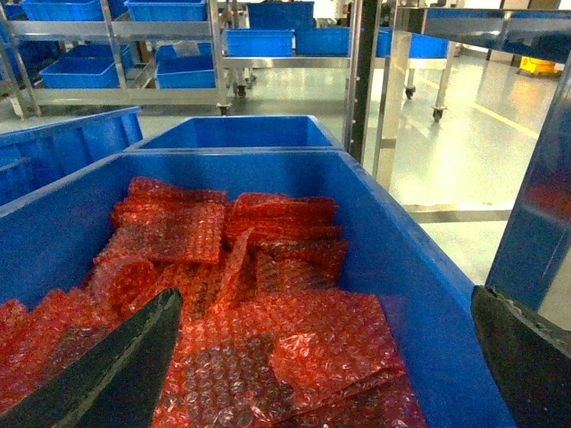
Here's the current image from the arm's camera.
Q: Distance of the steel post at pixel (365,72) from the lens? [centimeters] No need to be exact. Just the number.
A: 77
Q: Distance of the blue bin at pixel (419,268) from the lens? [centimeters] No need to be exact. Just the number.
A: 24
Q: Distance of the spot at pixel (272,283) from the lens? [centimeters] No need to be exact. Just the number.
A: 37
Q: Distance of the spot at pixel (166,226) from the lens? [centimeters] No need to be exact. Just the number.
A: 44
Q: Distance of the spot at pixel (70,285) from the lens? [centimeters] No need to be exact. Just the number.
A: 37
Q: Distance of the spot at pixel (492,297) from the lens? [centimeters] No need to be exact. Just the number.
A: 9
